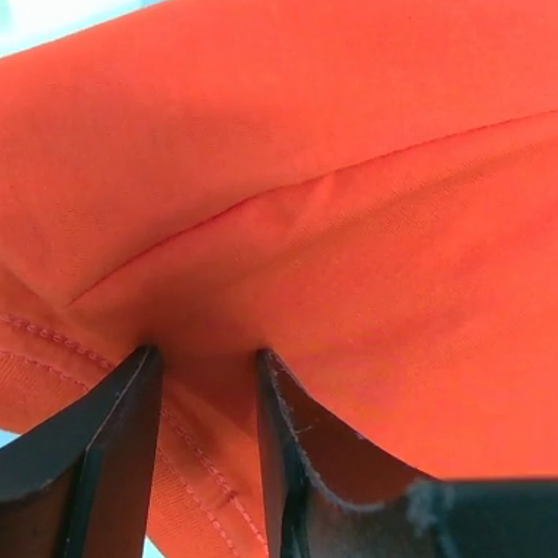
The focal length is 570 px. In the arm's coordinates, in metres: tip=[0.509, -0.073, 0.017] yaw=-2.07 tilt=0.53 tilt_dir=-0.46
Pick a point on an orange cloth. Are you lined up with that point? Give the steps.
Orange cloth: pixel (391, 159)
Going straight down, the gripper lands at: (206, 355)
Gap right in the picture ≈ 0.044 m
Gap up in the picture ≈ 0.050 m
Picture right, in the arm's axes = (cos(yaw), sin(yaw)) = (cos(-2.07), sin(-2.07)) = (-0.479, -0.878)
Picture up, in the arm's axes = (-sin(yaw), cos(yaw)) = (0.878, -0.479)
Move = gap right * picture right + gap up * picture up = 0.044 * (-0.479, -0.878) + 0.050 * (0.878, -0.479) = (0.023, -0.063) m
Target = tip + move = (0.509, -0.073) + (0.023, -0.063) = (0.532, -0.136) m
Distance to move = sqrt(0.023^2 + (-0.063)^2) = 0.067 m
Lined up (within 0.02 m)? 0.067 >= 0.02, so no
